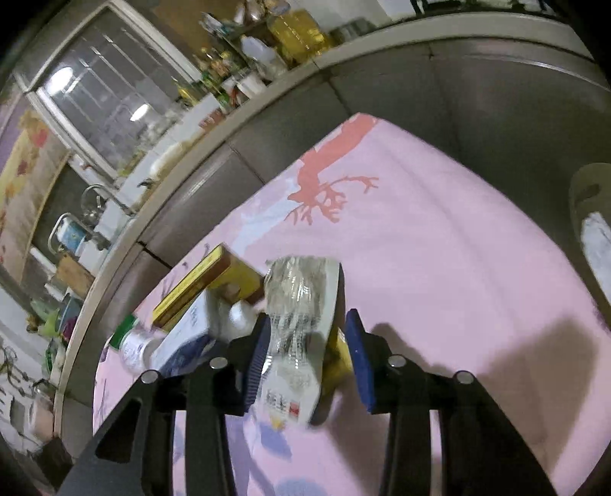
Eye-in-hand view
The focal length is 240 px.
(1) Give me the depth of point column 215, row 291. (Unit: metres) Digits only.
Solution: 0.197
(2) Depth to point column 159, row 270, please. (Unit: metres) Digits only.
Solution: 0.627
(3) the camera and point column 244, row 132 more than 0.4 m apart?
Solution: yes
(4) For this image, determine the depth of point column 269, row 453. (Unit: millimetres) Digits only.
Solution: 114
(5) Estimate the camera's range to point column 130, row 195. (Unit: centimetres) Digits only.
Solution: 86.2
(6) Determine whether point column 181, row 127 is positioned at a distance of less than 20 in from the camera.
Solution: no
